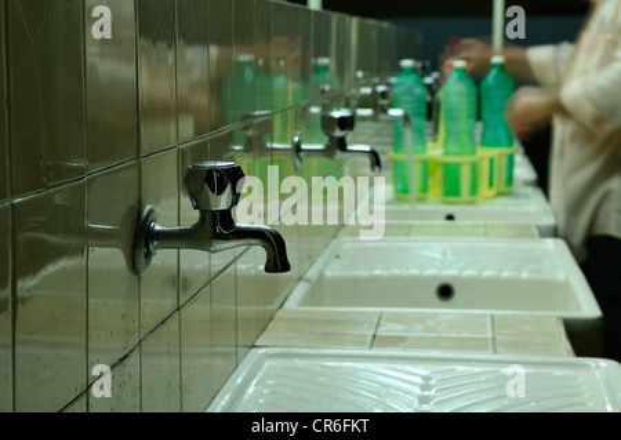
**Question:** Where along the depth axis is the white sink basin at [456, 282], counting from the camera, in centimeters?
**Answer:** The camera is 231.2 cm from the white sink basin at [456, 282].

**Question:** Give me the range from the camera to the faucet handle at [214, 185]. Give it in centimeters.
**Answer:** It's roughly 145.9 cm from the lens.

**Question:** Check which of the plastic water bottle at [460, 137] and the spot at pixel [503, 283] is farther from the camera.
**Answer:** The plastic water bottle at [460, 137] is the farther one.

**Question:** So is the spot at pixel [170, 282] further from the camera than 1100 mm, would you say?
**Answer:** Yes

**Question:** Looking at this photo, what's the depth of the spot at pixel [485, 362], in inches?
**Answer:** Estimated at 72.0 in.

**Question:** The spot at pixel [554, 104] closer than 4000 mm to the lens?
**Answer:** Yes

